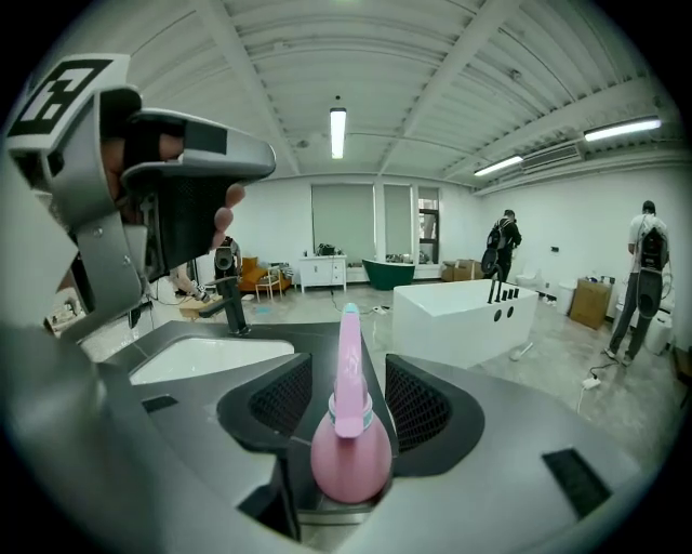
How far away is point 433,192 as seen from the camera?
3.97 metres

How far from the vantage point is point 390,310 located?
2.60 m

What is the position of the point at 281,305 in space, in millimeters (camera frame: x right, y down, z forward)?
(-1154, 549, 2839)

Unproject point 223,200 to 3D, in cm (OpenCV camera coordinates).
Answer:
(-9.2, -5.7, 10.0)

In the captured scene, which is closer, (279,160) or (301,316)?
(301,316)

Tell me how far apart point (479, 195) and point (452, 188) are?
96.0 centimetres

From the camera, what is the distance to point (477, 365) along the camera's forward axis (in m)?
1.19

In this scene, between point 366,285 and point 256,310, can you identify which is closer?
point 256,310

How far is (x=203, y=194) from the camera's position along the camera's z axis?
0.08 metres

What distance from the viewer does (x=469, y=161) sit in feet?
8.10

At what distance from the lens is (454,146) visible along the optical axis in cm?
225.0

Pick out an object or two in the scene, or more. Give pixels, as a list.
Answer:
- pink spray bottle (351, 460)

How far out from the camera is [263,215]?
373.8 cm

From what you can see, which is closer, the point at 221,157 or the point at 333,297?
the point at 221,157

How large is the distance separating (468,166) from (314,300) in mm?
4289

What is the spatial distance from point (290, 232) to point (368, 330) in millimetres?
3055

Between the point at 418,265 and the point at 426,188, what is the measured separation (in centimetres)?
217.9

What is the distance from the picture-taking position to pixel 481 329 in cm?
105.1
